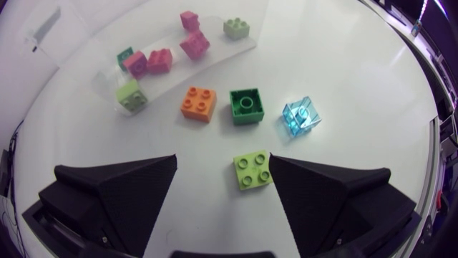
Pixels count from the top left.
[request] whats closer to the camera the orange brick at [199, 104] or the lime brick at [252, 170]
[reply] the lime brick
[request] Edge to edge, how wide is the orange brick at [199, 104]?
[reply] about 1.4 inches
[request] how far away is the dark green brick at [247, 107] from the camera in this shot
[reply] about 7.0 inches
